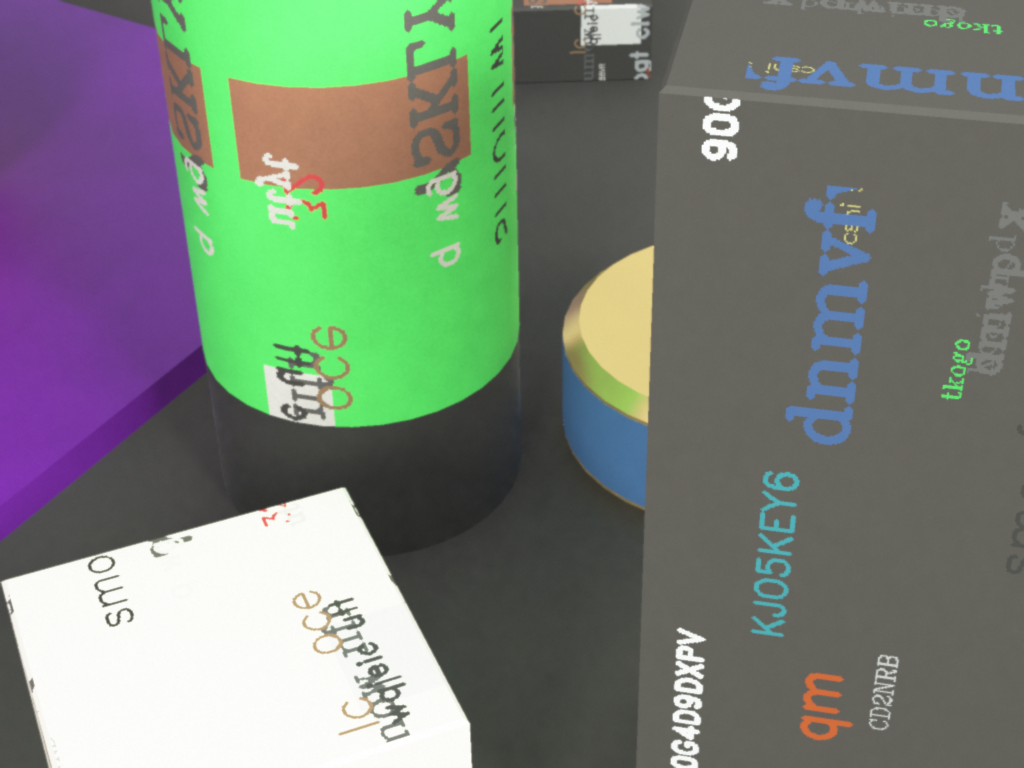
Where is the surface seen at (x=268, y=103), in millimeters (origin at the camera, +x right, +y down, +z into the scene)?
(-48, -56, 364)

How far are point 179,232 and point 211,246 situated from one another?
0.466 ft

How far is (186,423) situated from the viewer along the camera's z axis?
478 mm

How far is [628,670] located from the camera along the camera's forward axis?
40.5 centimetres

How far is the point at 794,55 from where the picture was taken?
0.815 feet

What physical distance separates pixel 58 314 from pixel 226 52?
16.4cm

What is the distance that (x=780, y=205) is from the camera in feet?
0.815

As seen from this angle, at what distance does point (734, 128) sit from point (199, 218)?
0.597ft

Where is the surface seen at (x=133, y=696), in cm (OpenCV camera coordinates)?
(-6.6, 5.4, 31.8)

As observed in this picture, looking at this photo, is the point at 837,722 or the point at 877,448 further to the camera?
the point at 837,722

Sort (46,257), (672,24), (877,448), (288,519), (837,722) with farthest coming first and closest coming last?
(672,24) > (46,257) > (288,519) > (837,722) > (877,448)

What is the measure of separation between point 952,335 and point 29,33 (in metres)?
0.464

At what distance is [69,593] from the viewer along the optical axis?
0.339 meters

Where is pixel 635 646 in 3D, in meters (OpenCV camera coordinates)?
(0.028, 0.059, 0.411)

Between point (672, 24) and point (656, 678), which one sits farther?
point (672, 24)

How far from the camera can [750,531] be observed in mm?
285

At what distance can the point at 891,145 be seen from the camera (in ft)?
0.786

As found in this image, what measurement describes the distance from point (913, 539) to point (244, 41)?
0.165 m

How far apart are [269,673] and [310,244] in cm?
10.1

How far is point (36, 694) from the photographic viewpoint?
319 mm

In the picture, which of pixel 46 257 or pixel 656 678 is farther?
pixel 46 257

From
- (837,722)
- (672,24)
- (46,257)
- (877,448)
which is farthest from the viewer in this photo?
(672,24)

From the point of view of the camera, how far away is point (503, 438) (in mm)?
441
